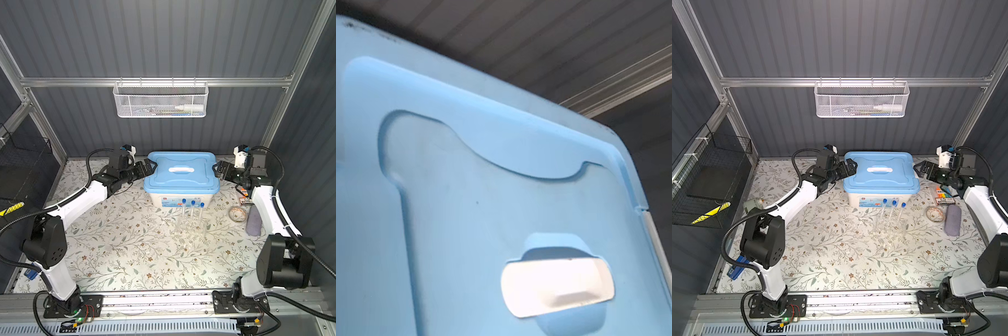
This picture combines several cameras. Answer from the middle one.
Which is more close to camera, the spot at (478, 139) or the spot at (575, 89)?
the spot at (478, 139)
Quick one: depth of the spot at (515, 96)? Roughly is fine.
24 cm
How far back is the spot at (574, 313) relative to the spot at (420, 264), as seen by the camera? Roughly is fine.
8 cm
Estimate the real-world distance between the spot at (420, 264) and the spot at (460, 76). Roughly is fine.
10 cm
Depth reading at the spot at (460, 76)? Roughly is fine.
20 cm
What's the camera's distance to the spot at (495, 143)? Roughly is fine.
22 cm
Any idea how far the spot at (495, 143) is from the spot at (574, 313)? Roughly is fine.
10 cm
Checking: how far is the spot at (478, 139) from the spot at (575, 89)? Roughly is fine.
57 cm
